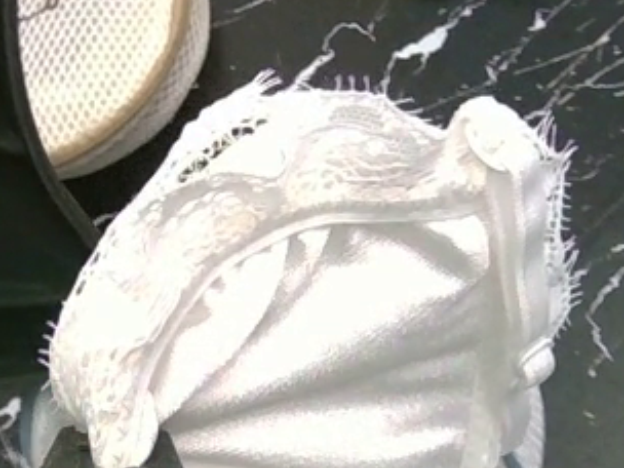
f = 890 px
In camera coordinates, the spot at (614, 339) has a depth of 38 centimetres.
In camera coordinates, the spot at (237, 9) has a depth of 51 centimetres.
In camera coordinates, the spot at (198, 300) has a depth of 13 centimetres.
In camera coordinates, the spot at (276, 140) has a depth of 13 centimetres.
In camera coordinates, the spot at (401, 452) has a depth of 15 centimetres.
In camera coordinates, the spot at (113, 284) has a depth of 13 centimetres.
The camera is separated from the spot at (81, 15) by 39 centimetres.
